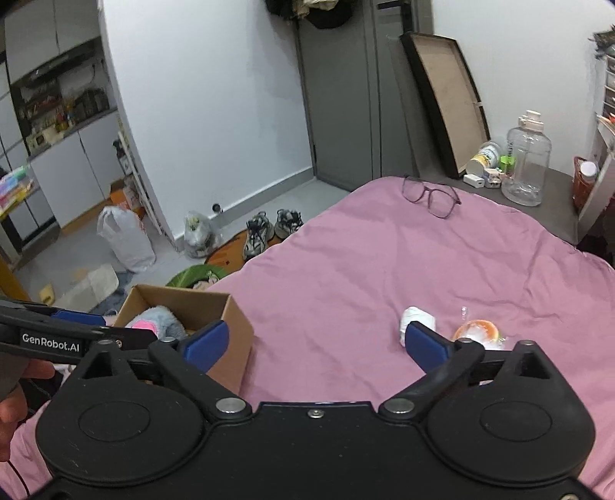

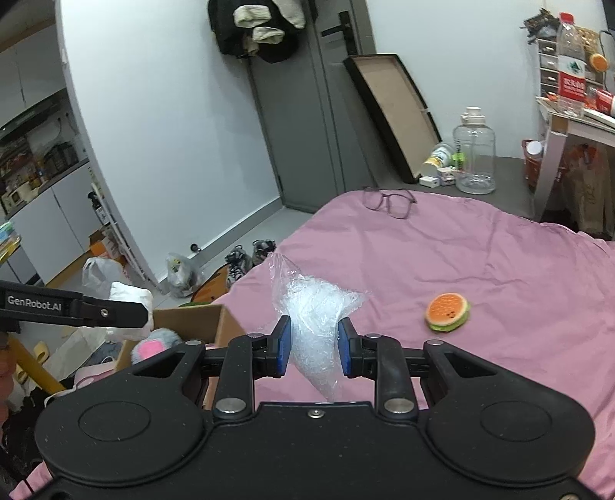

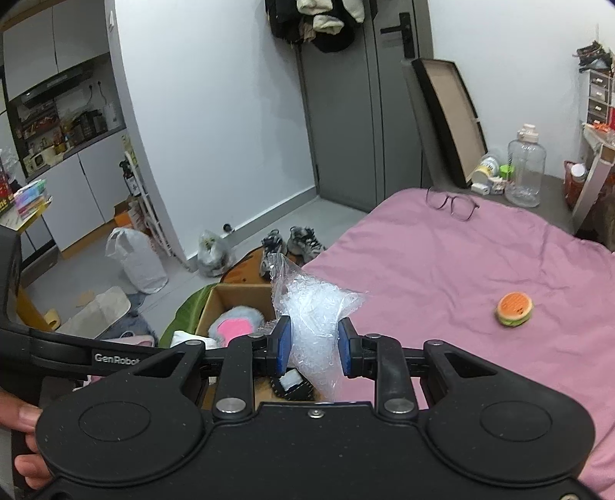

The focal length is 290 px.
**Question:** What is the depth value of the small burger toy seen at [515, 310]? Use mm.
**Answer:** 346

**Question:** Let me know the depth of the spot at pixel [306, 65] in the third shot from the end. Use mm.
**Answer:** 1299

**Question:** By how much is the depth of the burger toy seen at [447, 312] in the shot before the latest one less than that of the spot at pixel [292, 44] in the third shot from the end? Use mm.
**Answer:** 880

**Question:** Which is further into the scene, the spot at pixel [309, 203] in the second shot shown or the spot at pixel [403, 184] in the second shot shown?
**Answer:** spot at pixel [309, 203] in the second shot shown

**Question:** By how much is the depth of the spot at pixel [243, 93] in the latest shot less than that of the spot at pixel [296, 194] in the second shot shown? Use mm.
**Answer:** 495

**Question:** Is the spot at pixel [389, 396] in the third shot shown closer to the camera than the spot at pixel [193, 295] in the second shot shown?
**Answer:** yes

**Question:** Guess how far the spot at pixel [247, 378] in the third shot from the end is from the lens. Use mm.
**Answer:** 324

